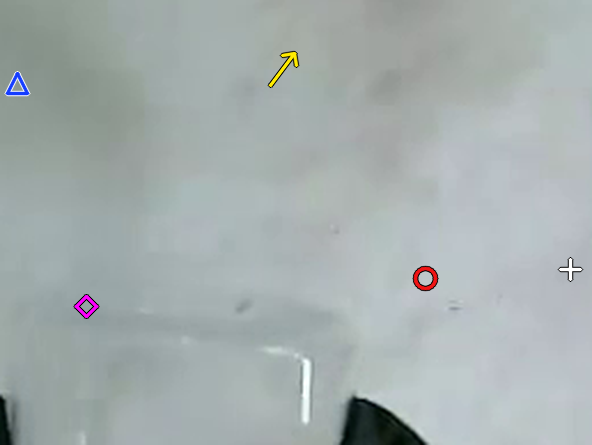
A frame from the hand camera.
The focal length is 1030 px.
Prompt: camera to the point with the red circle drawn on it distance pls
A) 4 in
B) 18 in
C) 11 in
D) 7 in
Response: D

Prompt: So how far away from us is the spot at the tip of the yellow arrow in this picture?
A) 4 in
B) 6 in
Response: B

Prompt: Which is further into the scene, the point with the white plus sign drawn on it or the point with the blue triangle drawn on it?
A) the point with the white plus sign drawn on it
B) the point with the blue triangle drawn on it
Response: A

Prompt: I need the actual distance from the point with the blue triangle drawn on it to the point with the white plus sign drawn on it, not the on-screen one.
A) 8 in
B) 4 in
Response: B

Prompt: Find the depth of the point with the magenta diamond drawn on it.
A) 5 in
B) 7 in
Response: B

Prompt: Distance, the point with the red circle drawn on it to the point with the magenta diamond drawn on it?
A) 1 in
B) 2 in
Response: B

